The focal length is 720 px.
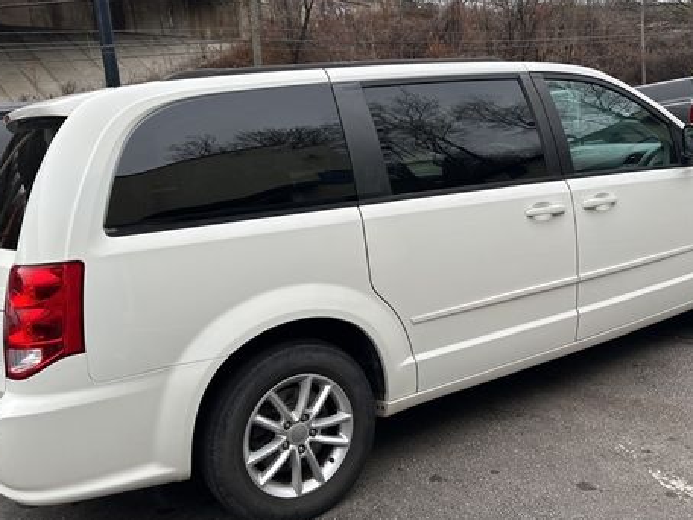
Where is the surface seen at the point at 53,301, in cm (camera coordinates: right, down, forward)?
(-99, 14, 242)

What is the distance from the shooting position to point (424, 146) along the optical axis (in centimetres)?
326

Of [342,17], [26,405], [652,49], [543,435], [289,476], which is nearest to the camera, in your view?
[26,405]

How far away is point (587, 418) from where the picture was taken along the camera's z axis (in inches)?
145

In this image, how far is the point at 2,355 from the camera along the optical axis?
8.27 feet

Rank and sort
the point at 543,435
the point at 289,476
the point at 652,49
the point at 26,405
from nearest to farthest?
the point at 26,405
the point at 289,476
the point at 543,435
the point at 652,49

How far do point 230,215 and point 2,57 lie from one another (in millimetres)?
36457

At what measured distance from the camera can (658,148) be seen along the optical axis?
13.7ft

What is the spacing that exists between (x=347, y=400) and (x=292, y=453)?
31 centimetres

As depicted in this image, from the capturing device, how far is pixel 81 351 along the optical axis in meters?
2.44

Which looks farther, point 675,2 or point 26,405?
point 675,2

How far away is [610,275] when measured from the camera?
3836mm

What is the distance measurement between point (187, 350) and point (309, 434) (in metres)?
0.65

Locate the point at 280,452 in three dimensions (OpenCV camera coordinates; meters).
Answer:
(-0.26, 0.76, 2.88)

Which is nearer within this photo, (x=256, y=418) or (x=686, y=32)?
(x=256, y=418)

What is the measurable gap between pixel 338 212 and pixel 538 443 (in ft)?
5.00

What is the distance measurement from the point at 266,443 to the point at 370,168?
1.22 m

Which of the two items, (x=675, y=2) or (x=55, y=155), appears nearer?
(x=55, y=155)

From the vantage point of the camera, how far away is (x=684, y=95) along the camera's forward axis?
14.1m

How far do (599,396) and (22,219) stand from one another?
3.02 meters

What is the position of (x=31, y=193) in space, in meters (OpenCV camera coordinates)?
(-1.14, -0.24, 2.57)

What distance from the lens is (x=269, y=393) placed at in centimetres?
280

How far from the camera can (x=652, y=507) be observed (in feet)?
9.48
